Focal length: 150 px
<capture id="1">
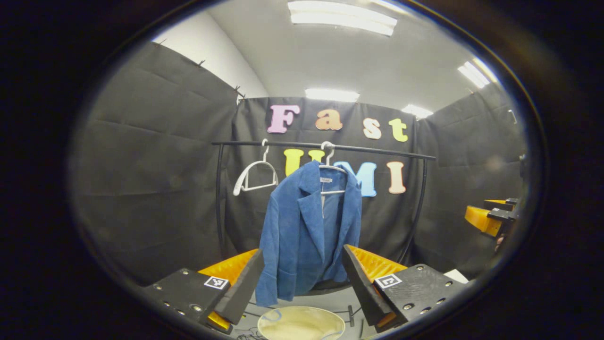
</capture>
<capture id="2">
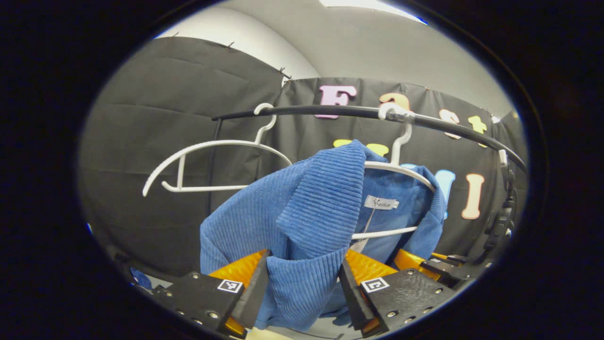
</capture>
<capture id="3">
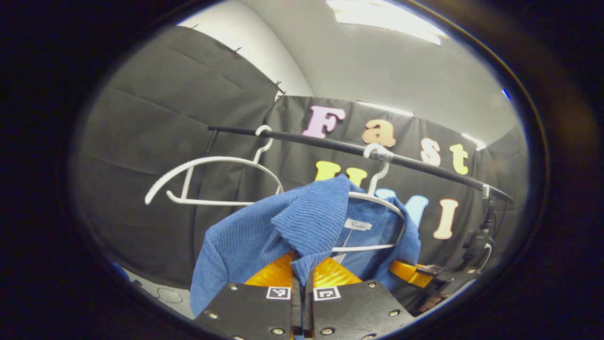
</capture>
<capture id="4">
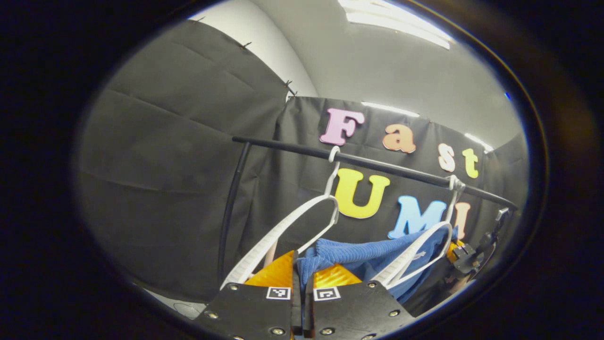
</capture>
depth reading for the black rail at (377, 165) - 20.8 cm
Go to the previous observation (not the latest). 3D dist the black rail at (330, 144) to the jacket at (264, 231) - 19.2 cm
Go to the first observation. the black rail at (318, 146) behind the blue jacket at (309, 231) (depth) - 11.5 cm
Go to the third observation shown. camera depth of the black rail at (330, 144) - 25.7 cm
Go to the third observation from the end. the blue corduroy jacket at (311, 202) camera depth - 11.8 cm
